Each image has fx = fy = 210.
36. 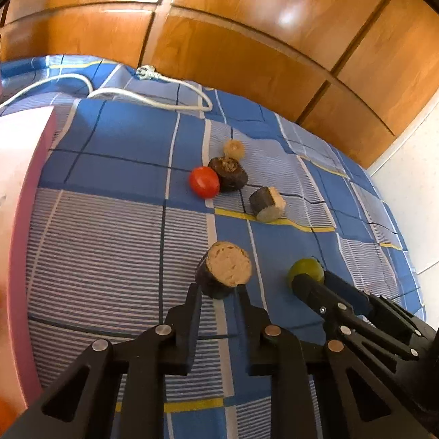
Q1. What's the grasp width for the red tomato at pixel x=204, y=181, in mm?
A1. 32 mm

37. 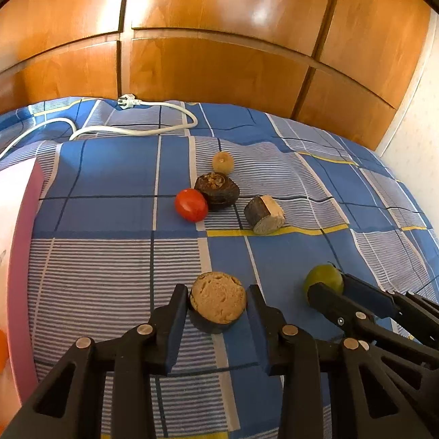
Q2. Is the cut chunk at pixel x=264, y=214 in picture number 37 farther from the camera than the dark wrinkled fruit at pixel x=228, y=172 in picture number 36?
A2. No

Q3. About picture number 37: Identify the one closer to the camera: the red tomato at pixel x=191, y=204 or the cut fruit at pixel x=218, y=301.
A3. The cut fruit

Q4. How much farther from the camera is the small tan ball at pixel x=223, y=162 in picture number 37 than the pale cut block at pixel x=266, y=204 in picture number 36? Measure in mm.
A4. 32 mm

